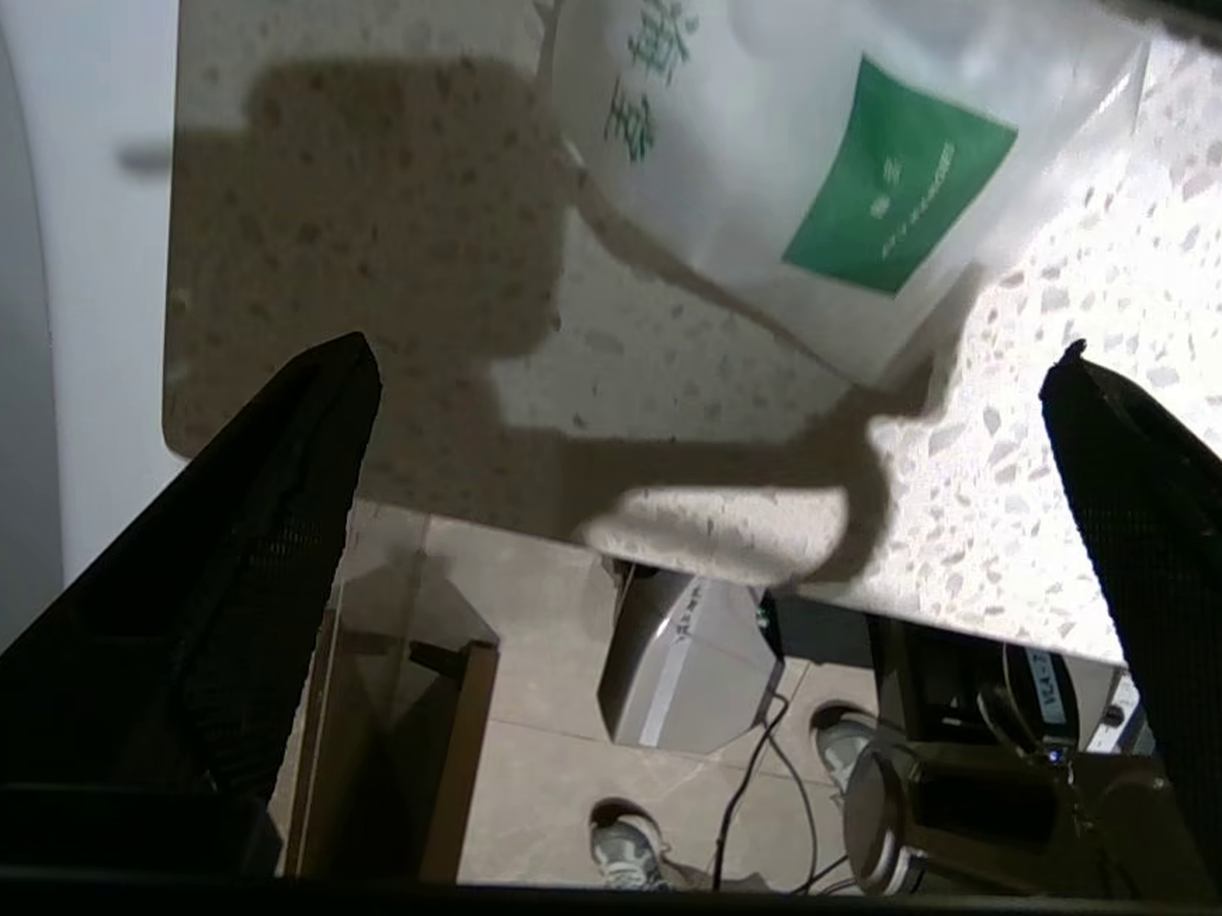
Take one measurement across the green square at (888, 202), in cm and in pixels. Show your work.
Physical size ≈ 2.7 cm
Opposite edges: (851, 283), (938, 99)
Apparent size = √((938 - 851)² + (283 - 99)²) = 204 px
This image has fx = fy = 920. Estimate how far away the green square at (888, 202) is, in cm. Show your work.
Distance = focal length · physical size / apparent size = 920 · 2.7 / 204 = 12.2 cm
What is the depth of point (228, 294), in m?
0.158
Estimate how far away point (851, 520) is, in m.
0.181
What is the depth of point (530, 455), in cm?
17.3
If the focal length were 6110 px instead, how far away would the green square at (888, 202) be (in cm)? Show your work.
Distance = focal length · physical size / apparent size = 6110 · 2.7 / 204 = 80.9 cm
